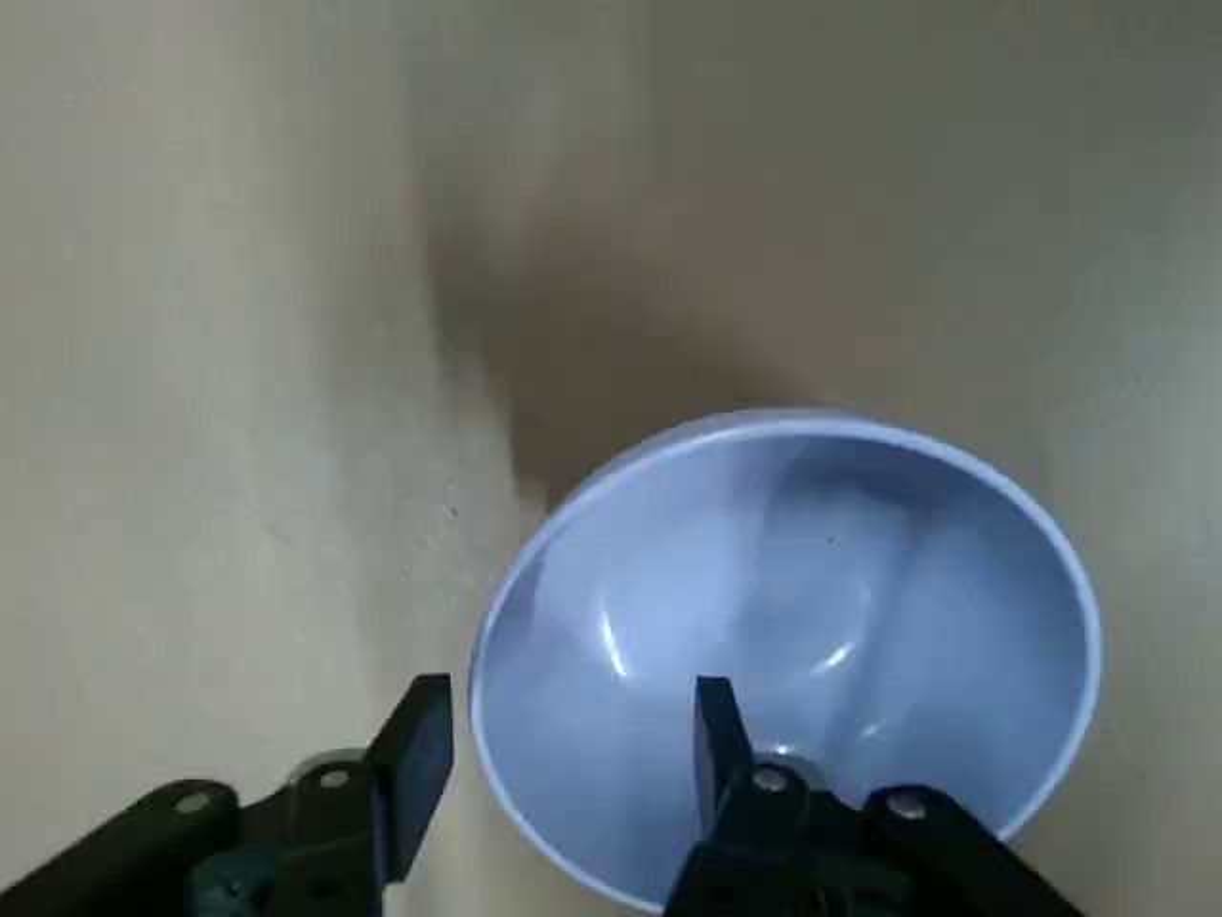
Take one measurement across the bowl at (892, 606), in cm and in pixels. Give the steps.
Actual size ≈ 13.2 cm
Edges: (470, 710), (1087, 579)
Apparent size = √((1087 - 470)² + (710 - 579)²) = 631 px
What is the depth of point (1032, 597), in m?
0.162
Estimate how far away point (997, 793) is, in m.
0.167
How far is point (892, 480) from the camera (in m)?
0.176
